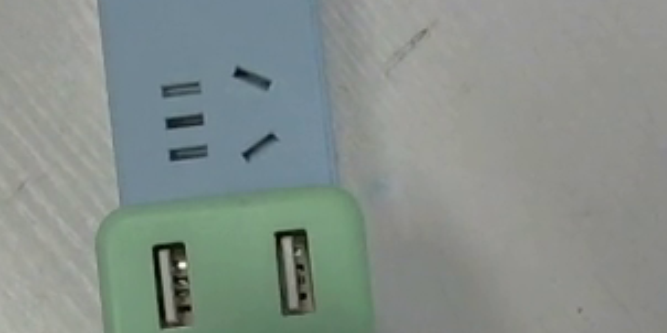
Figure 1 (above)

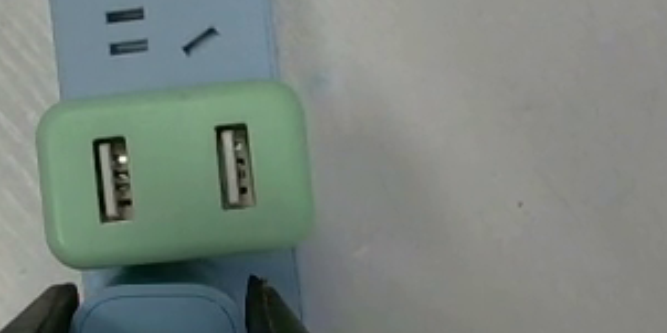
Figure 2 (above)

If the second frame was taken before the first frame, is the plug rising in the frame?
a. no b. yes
a
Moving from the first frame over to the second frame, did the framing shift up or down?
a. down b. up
a
